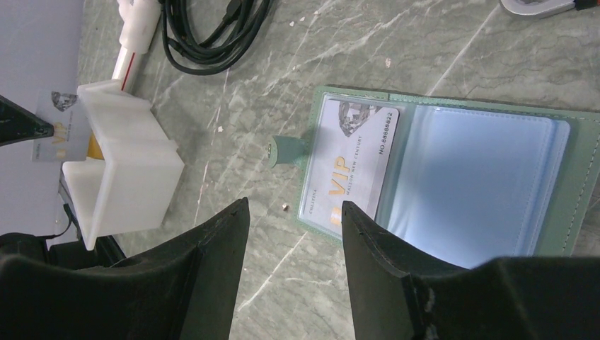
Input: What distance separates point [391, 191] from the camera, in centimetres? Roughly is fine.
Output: 18
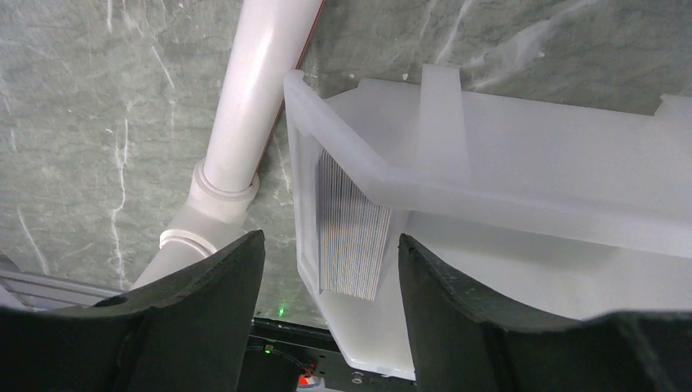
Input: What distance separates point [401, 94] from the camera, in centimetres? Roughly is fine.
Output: 14
